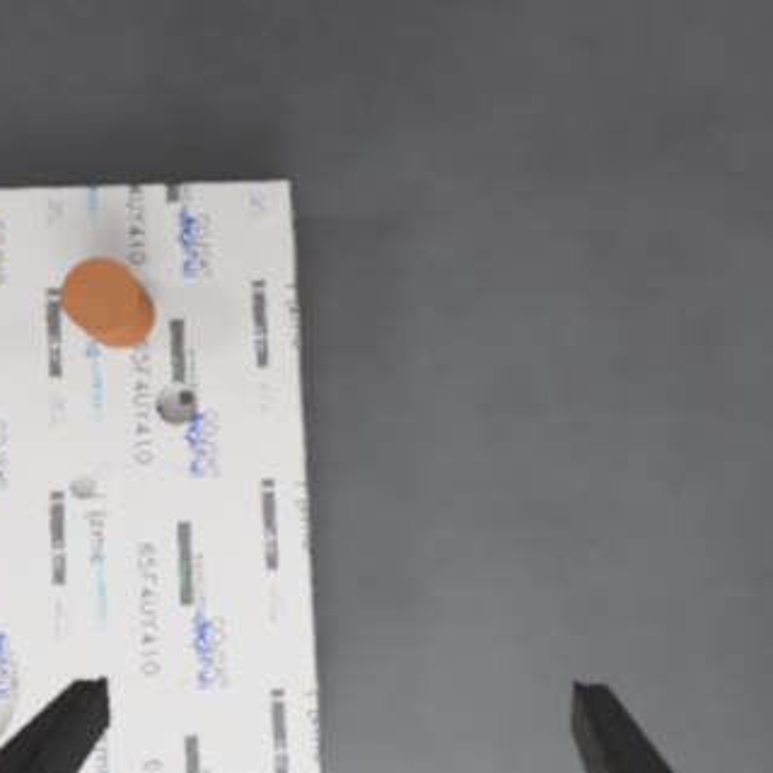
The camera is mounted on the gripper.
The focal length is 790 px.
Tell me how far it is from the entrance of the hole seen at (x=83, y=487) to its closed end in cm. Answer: 0.4 cm
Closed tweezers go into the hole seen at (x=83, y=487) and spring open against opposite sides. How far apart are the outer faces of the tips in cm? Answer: 0.7 cm
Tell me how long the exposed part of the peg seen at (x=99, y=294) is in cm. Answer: 2.0 cm
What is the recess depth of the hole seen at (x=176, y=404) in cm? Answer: 1.0 cm
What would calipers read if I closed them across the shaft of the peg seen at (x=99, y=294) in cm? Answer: 2.0 cm
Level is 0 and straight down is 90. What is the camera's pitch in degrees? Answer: 79 degrees
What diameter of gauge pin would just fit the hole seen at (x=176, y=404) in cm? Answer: 1.2 cm
